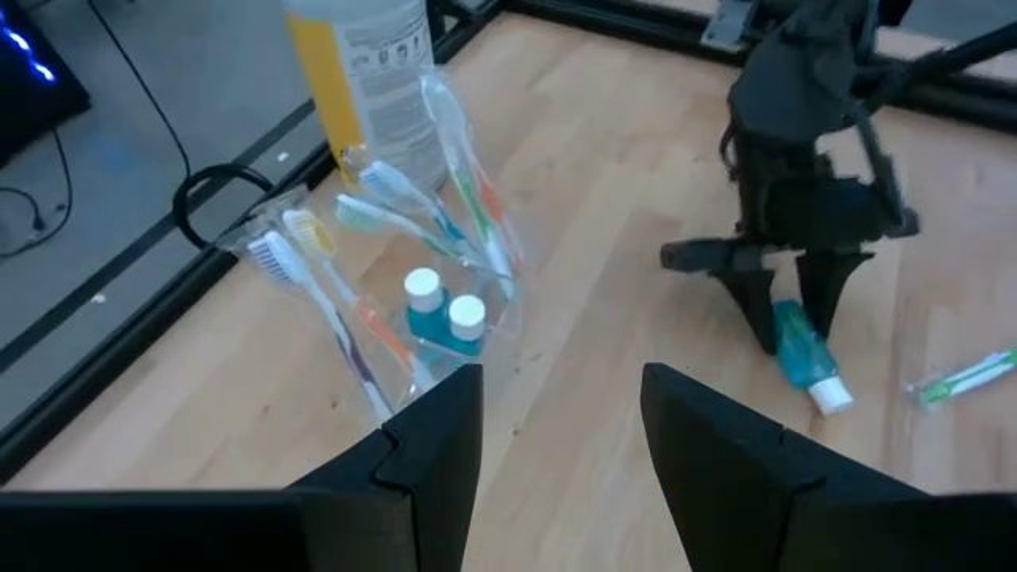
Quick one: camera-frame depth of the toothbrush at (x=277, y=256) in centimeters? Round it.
25

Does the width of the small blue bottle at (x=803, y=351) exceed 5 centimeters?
no

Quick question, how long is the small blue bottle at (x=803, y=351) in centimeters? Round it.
9

